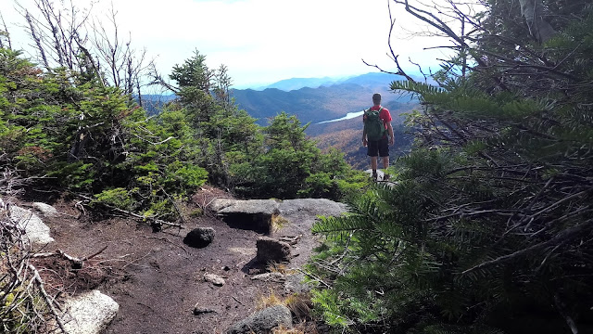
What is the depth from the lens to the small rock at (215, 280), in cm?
485.5
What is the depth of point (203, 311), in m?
4.102
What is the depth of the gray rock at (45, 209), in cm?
492.6
